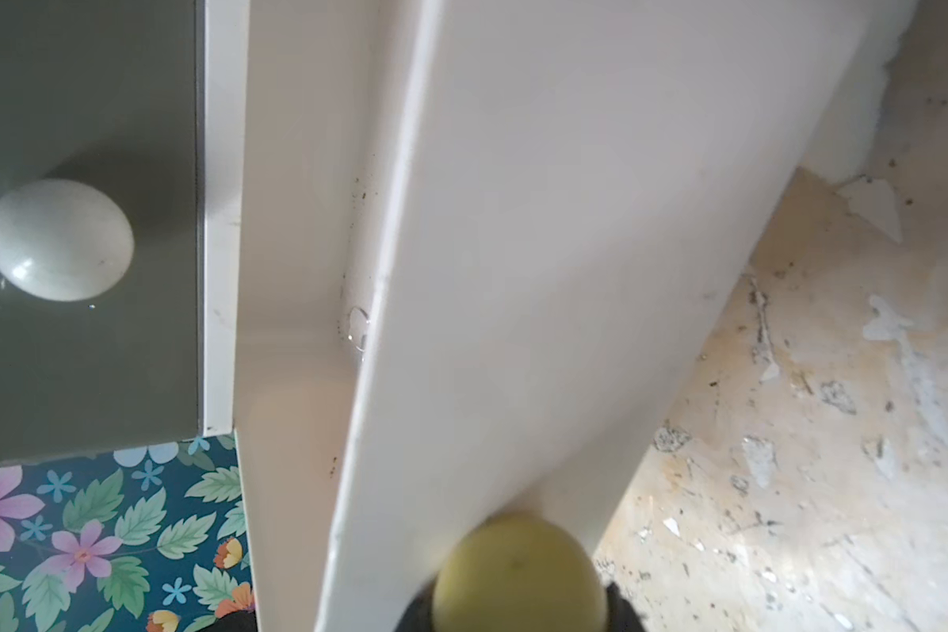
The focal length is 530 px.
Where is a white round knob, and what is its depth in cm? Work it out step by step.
Position in the image: (59, 239)
Edges: (59, 178), (59, 300)
Size in the image = 300 - 178 = 122 px
True size ≈ 3.0 cm
Distance from the camera = focal length × true size / size in the image = 530 × 3.0 / 122 = 13.0 cm
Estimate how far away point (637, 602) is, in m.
0.22
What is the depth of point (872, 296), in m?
0.14
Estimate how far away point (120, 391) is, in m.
0.18
